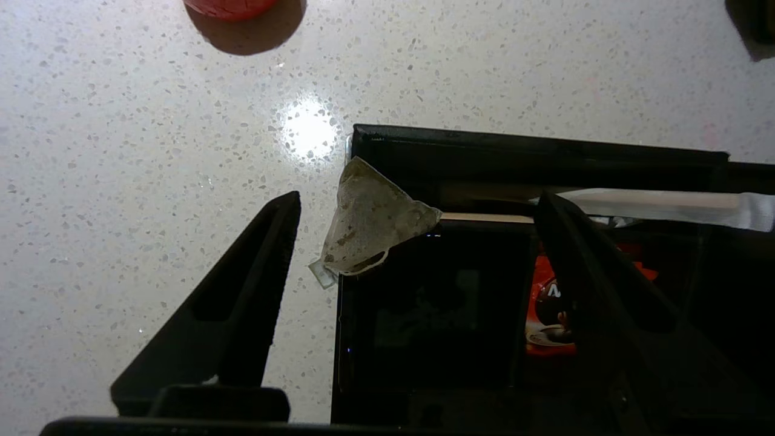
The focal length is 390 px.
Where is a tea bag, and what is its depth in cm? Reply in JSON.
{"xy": [380, 218], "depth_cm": 14.4}
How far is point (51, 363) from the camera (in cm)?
23.1
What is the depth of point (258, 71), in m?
0.24
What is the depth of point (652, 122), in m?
0.26
